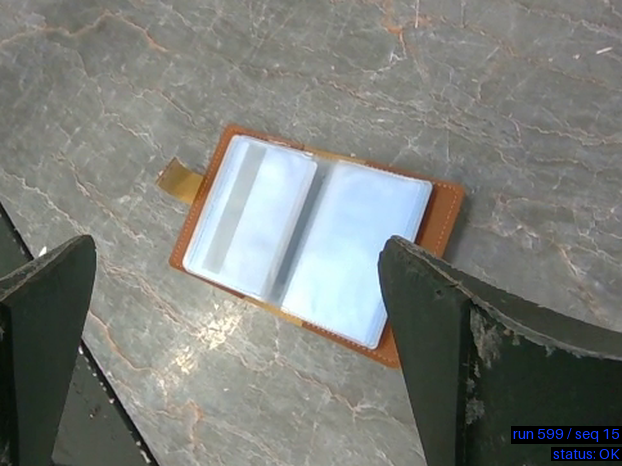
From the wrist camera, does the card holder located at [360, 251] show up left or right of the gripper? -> right
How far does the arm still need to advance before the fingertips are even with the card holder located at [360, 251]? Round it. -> approximately 0.07m
